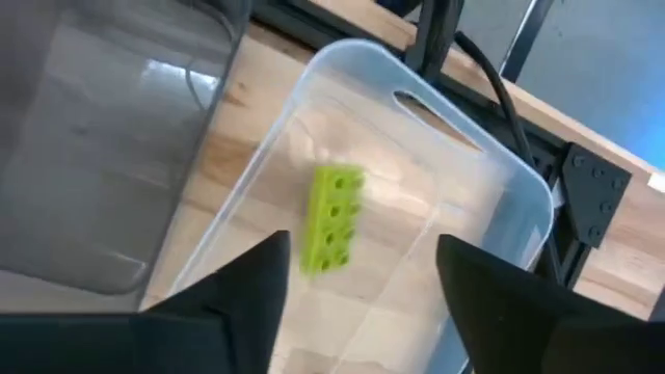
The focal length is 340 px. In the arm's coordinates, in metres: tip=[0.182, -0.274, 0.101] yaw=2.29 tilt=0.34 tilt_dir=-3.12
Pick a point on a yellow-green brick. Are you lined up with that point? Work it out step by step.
Yellow-green brick: pixel (333, 220)
Spot straight below the gripper: (317, 204)
Offset right in the picture ~ 0.010 m
Offset up in the picture ~ -0.010 m
Picture right, in the arm's axes = (cos(yaw), sin(yaw)) = (cos(2.29), sin(2.29)) = (-0.659, 0.752)
Picture up, in the arm's axes = (-sin(yaw), cos(yaw)) = (-0.752, -0.659)
Move = offset right * picture right + offset up * picture up = 0.010 * (-0.659, 0.752) + (-0.010) * (-0.752, -0.659) = (0.001, 0.014) m
Target = tip + move = (0.182, -0.274) + (0.001, 0.014) = (0.183, -0.260) m
Length of the move = sqrt(0.001**2 + 0.014**2) = 0.014 m
Lined up (within 0.02 m)? 0.014 < 0.02, so yes
